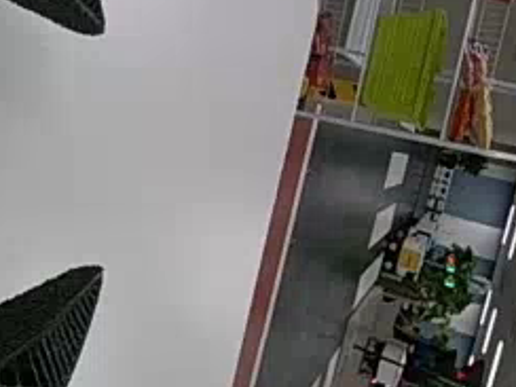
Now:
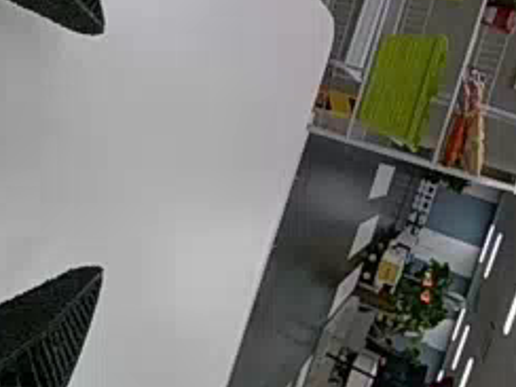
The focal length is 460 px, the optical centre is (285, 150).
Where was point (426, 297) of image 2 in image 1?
[450, 282]
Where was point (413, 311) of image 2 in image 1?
[438, 298]
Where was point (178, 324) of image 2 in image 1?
[174, 302]
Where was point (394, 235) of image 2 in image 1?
[413, 223]
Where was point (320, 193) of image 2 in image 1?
[334, 185]
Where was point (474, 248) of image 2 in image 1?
[496, 230]
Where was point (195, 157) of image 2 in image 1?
[173, 127]
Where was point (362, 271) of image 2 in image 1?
[384, 261]
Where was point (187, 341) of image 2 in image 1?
[186, 320]
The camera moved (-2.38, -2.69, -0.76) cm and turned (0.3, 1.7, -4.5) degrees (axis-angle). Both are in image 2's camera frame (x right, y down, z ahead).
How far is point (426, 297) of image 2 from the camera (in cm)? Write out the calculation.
In image 1: (450, 282)
Lens distortion: small
With the camera's turn undone = (450, 282) rotated by (-0.3, -1.7, 4.5) degrees = (424, 295)
Shift in x = 424 − 426 = -2 px, too small to triangulate
Depth by eye ≈ 862.0 cm
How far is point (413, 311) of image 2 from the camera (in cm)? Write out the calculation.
In image 1: (438, 298)
Lens distortion: small
With the camera's turn undone = (438, 298) rotated by (-0.3, -1.7, 4.5) degrees = (411, 310)
Shift in x = 411 − 413 = -2 px, too small to triangulate
Depth by eye ≈ 841.9 cm
